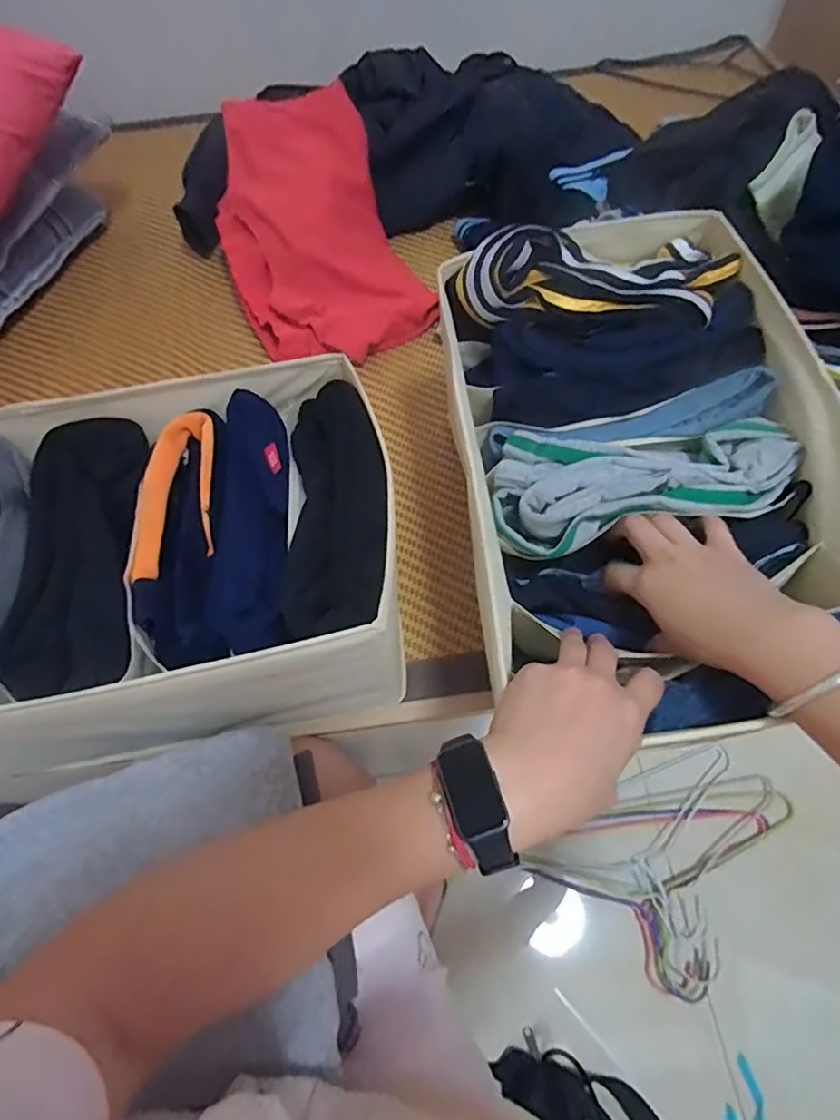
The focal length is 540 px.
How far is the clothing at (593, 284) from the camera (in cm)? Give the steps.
Edge pixels: (445, 286), (741, 267)
Actual span ≈ 24.7 cm
Span in pixels = √((741 - 445)² + (286 - 267)²) = 297 px
Depth = focal length × actual span / span in pixels = 540 × 24.7 / 297 = 44.9 cm
